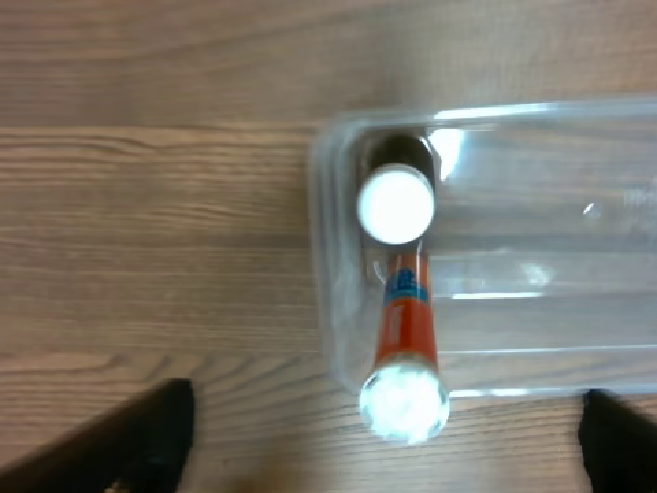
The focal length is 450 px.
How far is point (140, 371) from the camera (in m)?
0.323
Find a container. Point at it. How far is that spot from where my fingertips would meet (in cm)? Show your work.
Where the fingertips would meet: at (382, 405), depth: about 9.5 cm
Container: at (622, 238), depth: about 28.6 cm
Forward = object depth - fingertip depth = 28.6 - 9.5 = 19.1 cm
Right of the fingertips: about 15.3 cm
Down from the fingertips: about -4.0 cm
Distance = sqrt(forward^2 + right^2 + down^2) = sqrt(19.1^2 + 15.3^2 + (-4.0)^2) = 24.8 cm
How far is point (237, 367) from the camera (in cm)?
31.9
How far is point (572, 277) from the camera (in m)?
0.293
